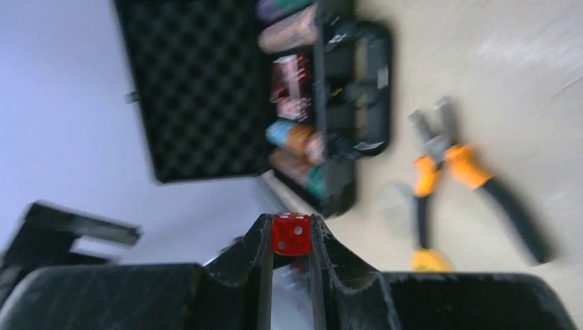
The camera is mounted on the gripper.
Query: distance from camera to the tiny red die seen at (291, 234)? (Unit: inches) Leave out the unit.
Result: 5.1
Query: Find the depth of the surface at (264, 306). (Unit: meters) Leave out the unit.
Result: 0.067
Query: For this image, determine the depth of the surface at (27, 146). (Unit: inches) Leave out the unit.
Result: 24.3
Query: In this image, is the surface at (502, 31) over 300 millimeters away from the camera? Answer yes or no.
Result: No.
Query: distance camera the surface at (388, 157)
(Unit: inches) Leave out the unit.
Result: 12.5
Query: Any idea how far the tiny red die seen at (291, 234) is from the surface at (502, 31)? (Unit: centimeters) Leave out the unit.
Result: 18.8
